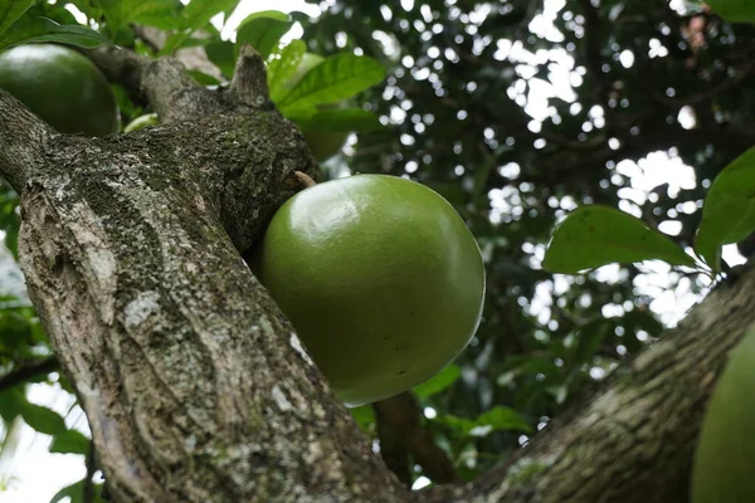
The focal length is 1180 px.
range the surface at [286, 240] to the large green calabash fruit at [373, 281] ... 8.6 cm
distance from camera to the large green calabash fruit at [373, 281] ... 90.8 cm
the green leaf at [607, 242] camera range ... 89.4 cm
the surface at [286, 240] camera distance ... 94.6 cm
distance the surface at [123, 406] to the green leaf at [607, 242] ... 38.5 cm
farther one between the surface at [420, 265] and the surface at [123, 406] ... the surface at [420, 265]
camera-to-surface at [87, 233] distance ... 82.4 cm
